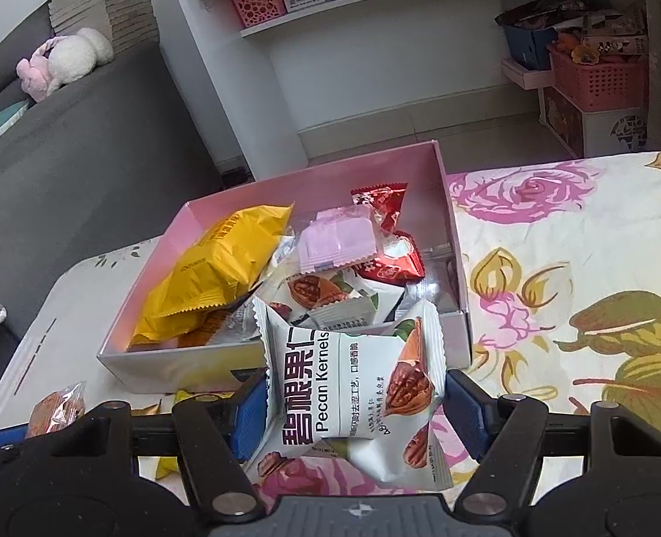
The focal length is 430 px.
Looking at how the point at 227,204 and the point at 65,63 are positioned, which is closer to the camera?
the point at 227,204

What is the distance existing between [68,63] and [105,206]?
0.32 meters

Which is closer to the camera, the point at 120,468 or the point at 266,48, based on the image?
the point at 120,468

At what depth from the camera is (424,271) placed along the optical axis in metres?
0.26

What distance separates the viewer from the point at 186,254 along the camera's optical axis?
0.28 meters

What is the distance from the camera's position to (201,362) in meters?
0.25

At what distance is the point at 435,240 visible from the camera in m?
0.31

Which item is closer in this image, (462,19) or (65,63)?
(65,63)

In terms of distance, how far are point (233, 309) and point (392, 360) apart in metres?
0.17

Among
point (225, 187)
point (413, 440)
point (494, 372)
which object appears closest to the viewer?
point (413, 440)

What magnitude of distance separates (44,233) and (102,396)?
423 mm

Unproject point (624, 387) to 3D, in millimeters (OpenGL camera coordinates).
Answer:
(152, -62, -179)

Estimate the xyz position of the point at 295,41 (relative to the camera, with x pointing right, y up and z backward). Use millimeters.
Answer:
(-104, 607, -1030)

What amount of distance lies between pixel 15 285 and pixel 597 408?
0.69m

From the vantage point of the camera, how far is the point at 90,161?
0.70m

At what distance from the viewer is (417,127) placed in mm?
1174

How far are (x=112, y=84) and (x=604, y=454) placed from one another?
976 mm

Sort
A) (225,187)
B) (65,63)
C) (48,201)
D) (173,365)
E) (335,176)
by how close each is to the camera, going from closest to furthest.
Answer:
(173,365), (335,176), (48,201), (65,63), (225,187)

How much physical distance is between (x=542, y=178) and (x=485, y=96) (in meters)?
0.90

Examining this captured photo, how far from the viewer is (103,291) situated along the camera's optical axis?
1.401 ft

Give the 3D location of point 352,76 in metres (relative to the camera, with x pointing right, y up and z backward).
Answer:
(0.053, 0.530, -1.097)

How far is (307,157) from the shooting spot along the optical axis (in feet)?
4.11

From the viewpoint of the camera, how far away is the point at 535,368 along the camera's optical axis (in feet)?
0.69
